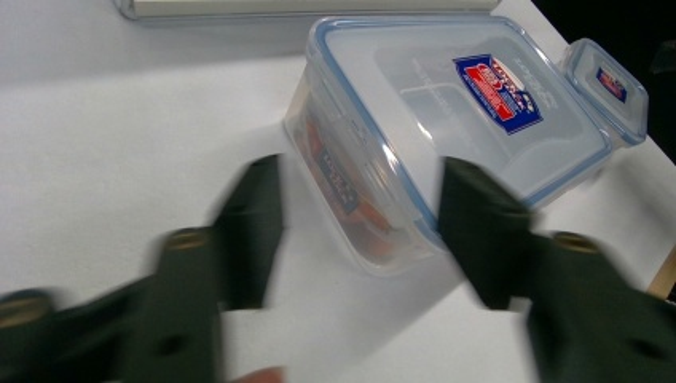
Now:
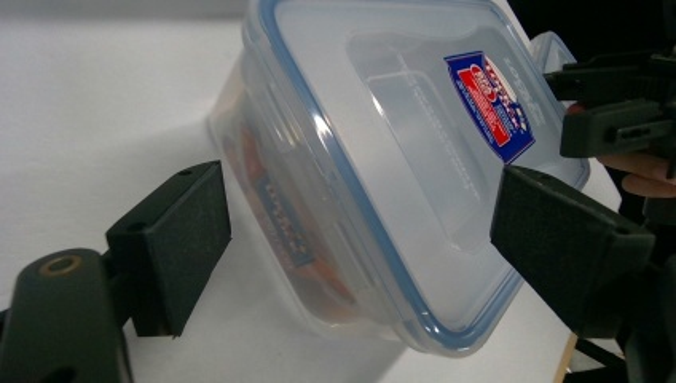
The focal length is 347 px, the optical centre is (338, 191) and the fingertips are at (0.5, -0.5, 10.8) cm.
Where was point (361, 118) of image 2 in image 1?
[384, 97]
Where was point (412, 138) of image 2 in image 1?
[426, 116]
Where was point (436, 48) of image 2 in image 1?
[447, 55]
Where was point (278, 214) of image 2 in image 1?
[333, 176]
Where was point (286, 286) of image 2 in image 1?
[341, 236]
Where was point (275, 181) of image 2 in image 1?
[330, 150]
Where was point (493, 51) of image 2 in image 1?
[503, 54]
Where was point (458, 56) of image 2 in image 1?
[466, 58]
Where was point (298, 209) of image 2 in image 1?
[347, 166]
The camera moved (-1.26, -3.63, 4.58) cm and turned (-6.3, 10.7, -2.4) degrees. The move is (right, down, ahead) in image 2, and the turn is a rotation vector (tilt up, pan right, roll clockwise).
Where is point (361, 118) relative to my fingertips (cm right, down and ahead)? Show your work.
In image 1: (384, 97)
Lens distortion: small
Without the rotation = (384, 97) rotated by (6.3, -10.7, 2.4) degrees = (324, 56)
Parallax in y = 56 - 118 = -62 px
Pixels from centre = 56 - 191 = -135 px
Depth = (focal length × move down - pixels from centre × move ahead) / parallax = (347 × (-3.63) - (-135) × 4.58) / (-62) = (-1259.61 - (-618.3)) / (-62) = -641.31 / (-62) = 10.3 cm
Right of the camera = (x - centre x) × depth / focal length = (361 - 338) × 10.3 / 347 = 0.7 cm
Down from the camera = (y - centre y) × depth / focal length = (118 - 191) × 10.3 / 347 = -2.2 cm
From the fingertips = (right, down, depth) - fingertips = (0.7, -2.2, 10.3) - (0.5, -0.5, 10.8) = (0.2, -1.7, -0.5) cm
Between the fingers? maybe
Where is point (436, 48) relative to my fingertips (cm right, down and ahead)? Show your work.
In image 1: (447, 55)
Lens distortion: small
Without the rotation = (447, 55) rotated by (6.3, -10.7, 2.4) degrees = (389, 19)
Parallax in x = 389 - 436 = -47 px
Pixels from centre = 389 - 338 = 51 px
Depth = (focal length × move right - pixels from centre × move ahead) / parallax = (347 × (-1.26) - 51 × 4.58) / (-47) = (-437.22 - 233.58) / (-47) = -670.8 / (-47) = 14.3 cm
Right of the camera = (x - centre x) × depth / focal length = (436 - 338) × 14.3 / 347 = 4.0 cm
Down from the camera = (y - centre y) × depth / focal length = (48 - 191) × 14.3 / 347 = -5.9 cm
From the fingertips = (right, down, depth) - fingertips = (4.0, -5.9, 14.3) - (0.5, -0.5, 10.8) = (3.5, -5.4, 3.5) cm
Between the fingers? no
